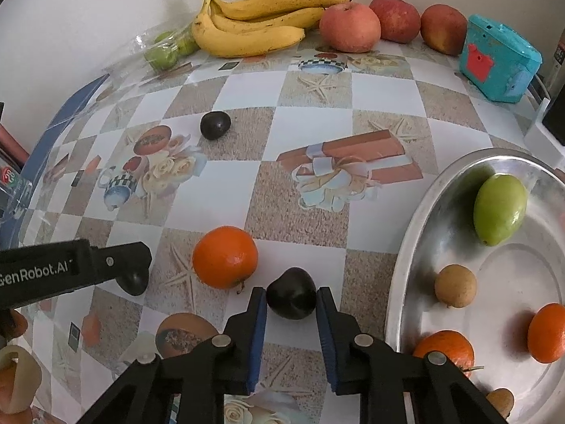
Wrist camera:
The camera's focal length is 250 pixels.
Q: Measure the width of the orange at (226, 255) from the image. [inches] Leave out the unit.
A: 1.3
Q: please estimate depth for the green fruit at (497, 210)
[inches] Leave out the unit.
A: 4.1
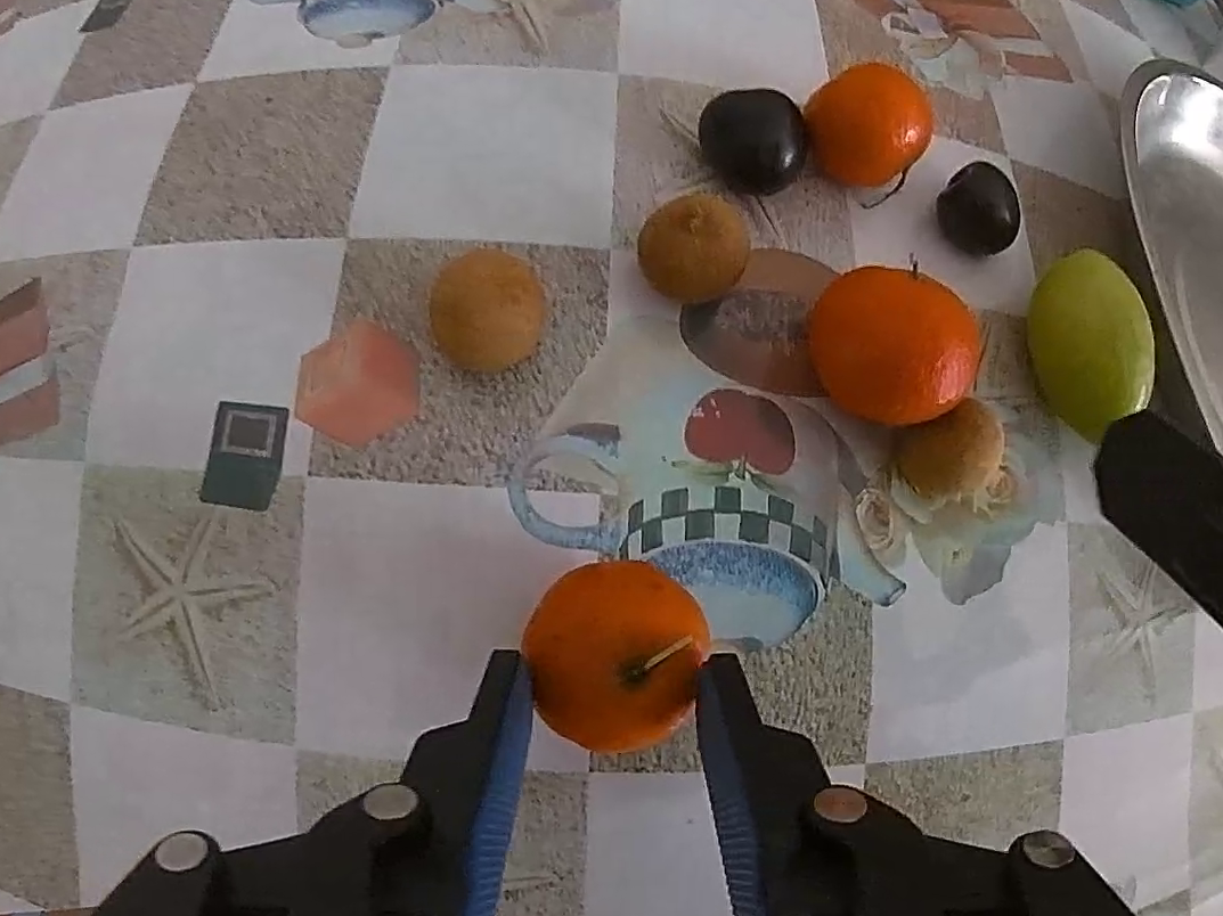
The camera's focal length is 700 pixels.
Q: Measure the width of the brown fruit at (489, 309) from the image. [inches] Leave out the unit.
A: 1.0
Q: please estimate depth for the brown fruit at (489, 309)
[inches] Leave out the unit.
A: 5.4
